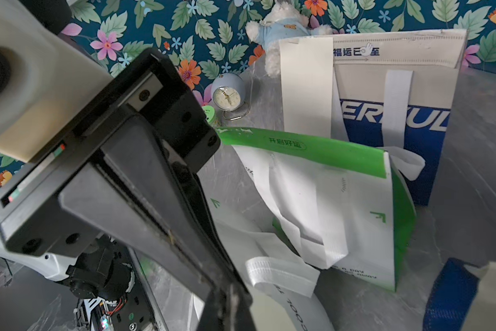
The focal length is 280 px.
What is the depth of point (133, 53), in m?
0.71
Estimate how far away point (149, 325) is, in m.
0.49
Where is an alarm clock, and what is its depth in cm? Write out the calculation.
Pixel: (228, 87)
Edge pixels: (212, 92), (245, 92)
Span in pixels = 245 - 212 = 33 px
Physical span ≈ 8.2 cm
Distance from the camera = focal length · physical span / span in pixels = 280 · 8.2 / 33 = 69.6 cm
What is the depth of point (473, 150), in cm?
45.4
